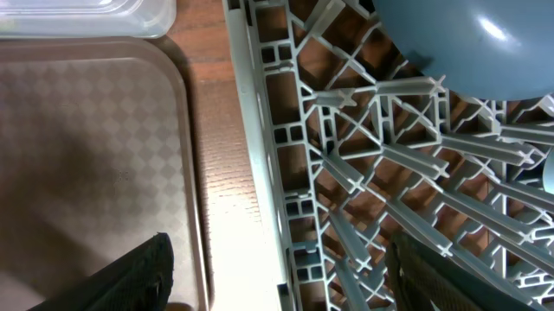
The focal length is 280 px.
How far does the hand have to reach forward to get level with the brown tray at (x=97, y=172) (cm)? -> 15 centimetres
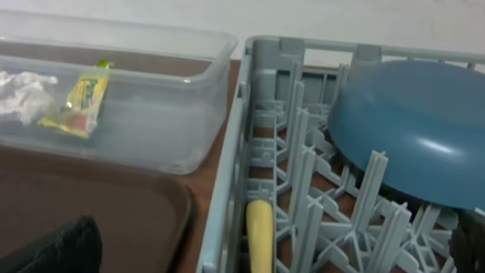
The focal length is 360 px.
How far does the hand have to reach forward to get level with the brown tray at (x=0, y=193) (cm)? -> 18 centimetres
